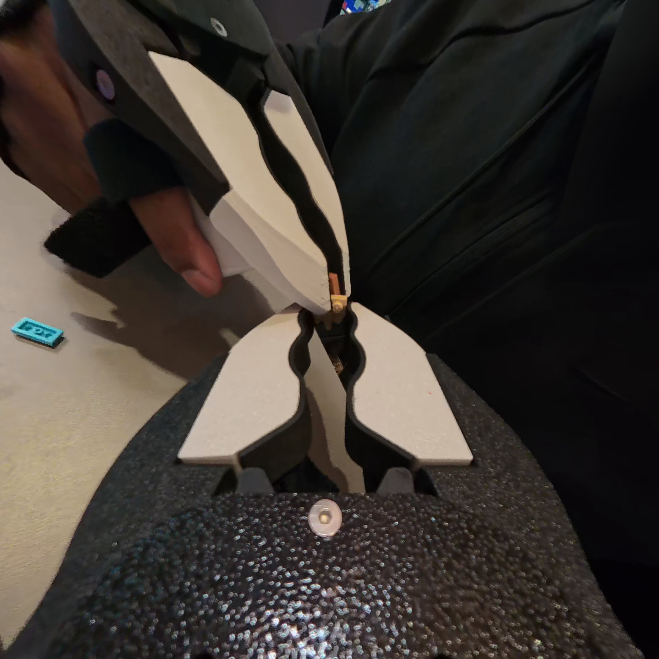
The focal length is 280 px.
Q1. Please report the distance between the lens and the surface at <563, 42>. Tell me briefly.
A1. Looks like 158 millimeters.

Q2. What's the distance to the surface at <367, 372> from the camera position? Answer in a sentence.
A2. I'd say 86 millimeters.

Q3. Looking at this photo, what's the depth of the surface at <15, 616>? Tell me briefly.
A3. Roughly 92 millimeters from the viewpoint.

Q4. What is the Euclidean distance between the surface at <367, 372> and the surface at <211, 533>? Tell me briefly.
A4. approx 54 millimeters

